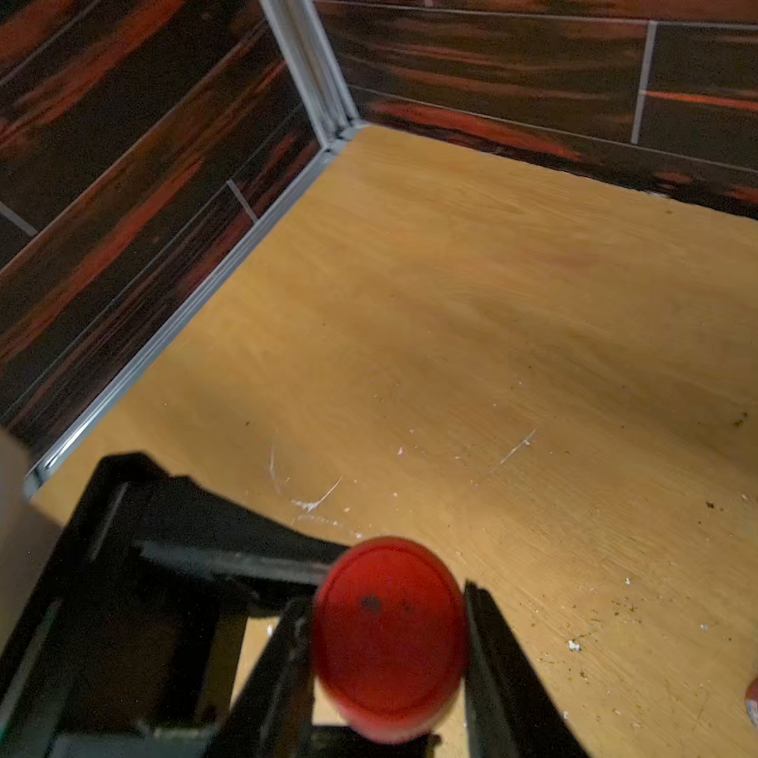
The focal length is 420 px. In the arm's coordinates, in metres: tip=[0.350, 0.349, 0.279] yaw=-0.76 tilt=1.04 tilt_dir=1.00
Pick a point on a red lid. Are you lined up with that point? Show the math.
Red lid: pixel (390, 625)
Going straight down, the gripper lands at: (377, 617)
Error right in the picture ≈ 0.006 m
Error up in the picture ≈ -0.001 m
Picture right, in the arm's axes = (cos(yaw), sin(yaw)) = (cos(-0.76), sin(-0.76)) = (0.725, -0.689)
Picture up, in the arm's axes = (-sin(yaw), cos(yaw)) = (0.689, 0.725)
Move = error right · picture right + error up · picture up = 0.006 · (0.725, -0.689) + (-0.001) · (0.689, 0.725) = (0.004, -0.005) m
New position = tip + move = (0.350, 0.349) + (0.004, -0.005) = (0.354, 0.344) m
Length of the move = √(0.004² + (-0.005)²) = 0.006 m
Lined up (within 0.02 m)? 0.006 < 0.02, so yes
